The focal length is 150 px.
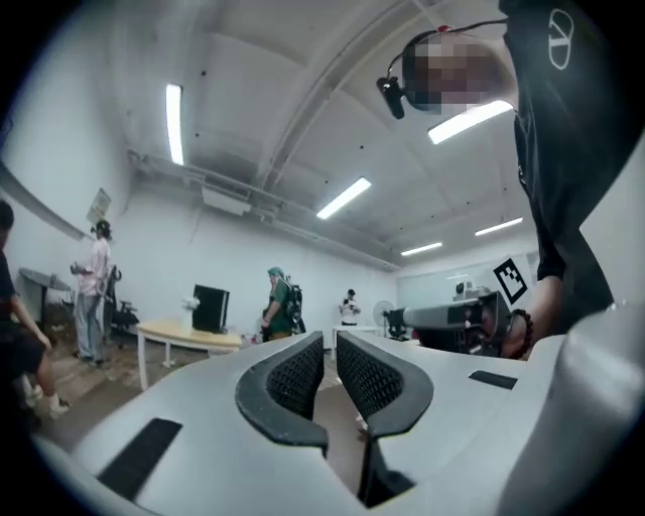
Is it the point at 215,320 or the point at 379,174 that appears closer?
the point at 215,320

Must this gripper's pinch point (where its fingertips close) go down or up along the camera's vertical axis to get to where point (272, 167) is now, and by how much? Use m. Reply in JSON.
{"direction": "up", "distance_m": 1.674}

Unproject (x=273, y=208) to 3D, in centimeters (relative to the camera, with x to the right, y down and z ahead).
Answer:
(-116.7, -106.5, 310.1)

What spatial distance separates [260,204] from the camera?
297.3 centimetres

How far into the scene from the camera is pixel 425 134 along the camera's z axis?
1827 mm

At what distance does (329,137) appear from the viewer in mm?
2170

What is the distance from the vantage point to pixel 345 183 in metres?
3.204

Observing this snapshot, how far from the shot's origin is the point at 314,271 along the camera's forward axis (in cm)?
405.5

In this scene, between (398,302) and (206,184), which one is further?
(398,302)

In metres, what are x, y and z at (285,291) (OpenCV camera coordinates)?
(-0.525, 0.430, 1.841)

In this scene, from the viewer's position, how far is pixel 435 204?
3.429m

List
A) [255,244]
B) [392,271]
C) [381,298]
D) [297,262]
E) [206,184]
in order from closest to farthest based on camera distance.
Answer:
1. [206,184]
2. [255,244]
3. [297,262]
4. [381,298]
5. [392,271]

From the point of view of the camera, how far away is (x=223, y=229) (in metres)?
2.952

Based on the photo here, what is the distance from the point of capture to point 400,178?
287.8cm

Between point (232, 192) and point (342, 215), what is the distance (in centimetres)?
289.6

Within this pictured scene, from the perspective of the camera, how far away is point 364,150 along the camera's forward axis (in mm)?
2362

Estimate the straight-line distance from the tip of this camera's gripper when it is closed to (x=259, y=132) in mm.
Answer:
2990

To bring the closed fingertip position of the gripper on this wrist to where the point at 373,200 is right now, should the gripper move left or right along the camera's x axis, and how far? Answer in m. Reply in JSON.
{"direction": "right", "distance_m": 1.145}

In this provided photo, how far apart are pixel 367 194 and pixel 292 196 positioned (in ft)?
5.964

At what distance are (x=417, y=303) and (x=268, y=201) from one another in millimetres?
5695

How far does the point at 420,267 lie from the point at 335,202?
456.6 cm

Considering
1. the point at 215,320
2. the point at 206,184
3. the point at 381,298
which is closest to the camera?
the point at 215,320

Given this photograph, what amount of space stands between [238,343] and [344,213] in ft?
12.749

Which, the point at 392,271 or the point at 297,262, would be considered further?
the point at 392,271

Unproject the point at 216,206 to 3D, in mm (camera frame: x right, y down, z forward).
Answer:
(-2376, -1095, 2737)

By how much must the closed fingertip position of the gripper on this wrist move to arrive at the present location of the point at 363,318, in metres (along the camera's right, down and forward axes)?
(1.134, 1.931, 4.533)

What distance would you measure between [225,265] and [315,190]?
2.626 m
